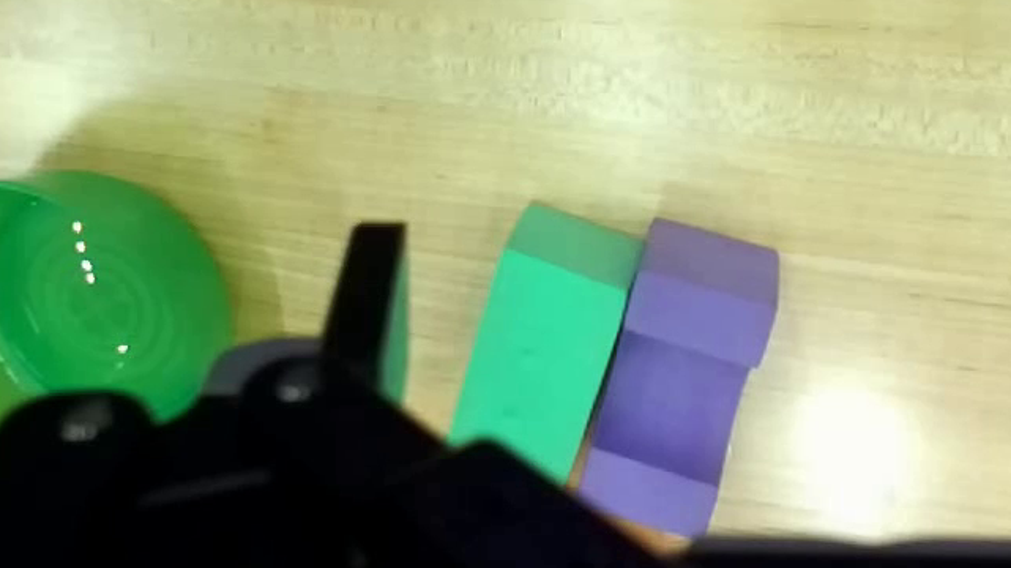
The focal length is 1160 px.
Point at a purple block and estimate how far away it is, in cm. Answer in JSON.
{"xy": [708, 280], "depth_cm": 30.7}
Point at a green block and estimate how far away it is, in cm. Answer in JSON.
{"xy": [554, 311], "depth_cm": 30.9}
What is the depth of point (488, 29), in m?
0.34
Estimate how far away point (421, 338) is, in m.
0.37
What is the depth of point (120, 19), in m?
0.36
